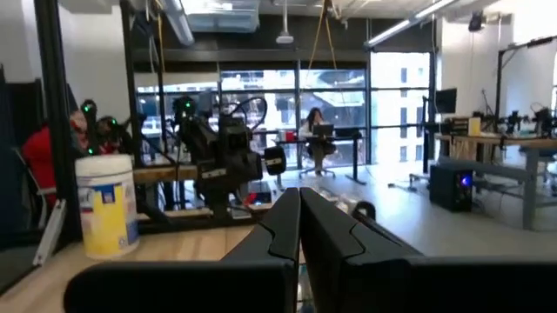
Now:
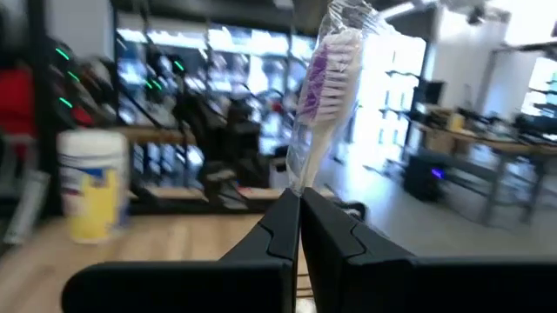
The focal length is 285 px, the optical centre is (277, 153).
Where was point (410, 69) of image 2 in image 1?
[420, 84]
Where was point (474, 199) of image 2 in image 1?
[511, 203]
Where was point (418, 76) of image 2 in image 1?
[428, 88]
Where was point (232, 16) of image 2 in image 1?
[239, 58]
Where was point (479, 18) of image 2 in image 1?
[482, 24]
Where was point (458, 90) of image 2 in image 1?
[474, 96]
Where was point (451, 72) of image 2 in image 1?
[461, 79]
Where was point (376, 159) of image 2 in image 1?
[401, 176]
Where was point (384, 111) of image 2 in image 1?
[403, 129]
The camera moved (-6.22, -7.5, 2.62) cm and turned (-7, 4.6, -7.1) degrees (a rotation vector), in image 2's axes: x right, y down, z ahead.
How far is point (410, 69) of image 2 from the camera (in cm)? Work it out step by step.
In image 1: (420, 84)
Lens distortion: small
With the camera's turn undone = (420, 84) rotated by (7, -4.6, 7.1) degrees = (406, 66)
Shift in x = 406 − 410 = -4 px, too small to triangulate
Depth ≈ 494.0 cm
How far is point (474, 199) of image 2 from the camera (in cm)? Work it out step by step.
In image 1: (511, 203)
Lens distortion: small
With the camera's turn undone = (511, 203) rotated by (7, -4.6, 7.1) degrees = (466, 191)
Shift in x = 466 − 474 = -8 px, too small to triangulate
Depth ≈ 314.6 cm
